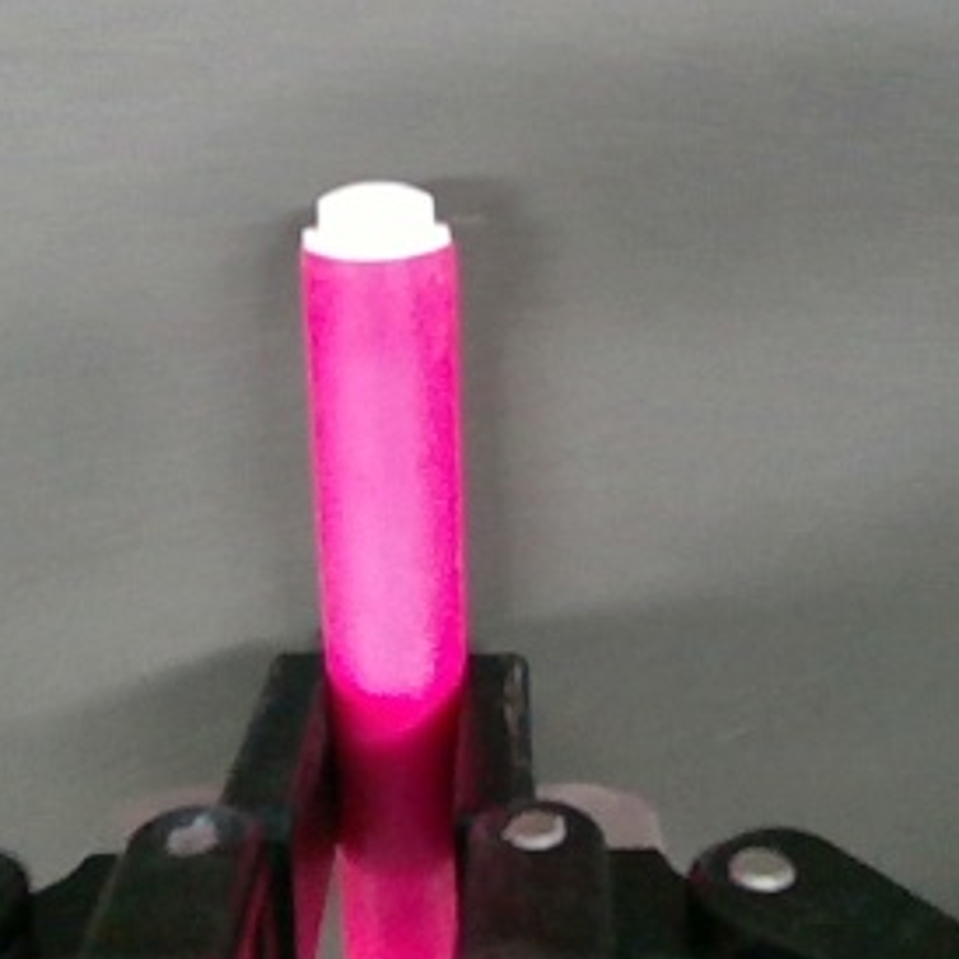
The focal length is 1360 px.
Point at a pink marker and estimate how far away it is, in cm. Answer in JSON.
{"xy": [379, 250], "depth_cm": 13.8}
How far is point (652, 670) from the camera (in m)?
0.167
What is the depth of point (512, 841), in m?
0.117
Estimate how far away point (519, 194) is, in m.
0.153
